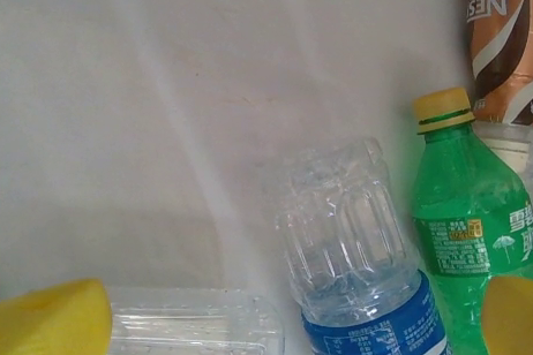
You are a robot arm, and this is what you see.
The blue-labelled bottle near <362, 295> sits four inches from the gripper's fingertips.
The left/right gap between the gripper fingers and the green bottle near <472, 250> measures three inches to the right.
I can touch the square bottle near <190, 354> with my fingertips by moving one inch to the left, three inches down and two inches forward.
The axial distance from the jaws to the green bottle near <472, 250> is four inches.
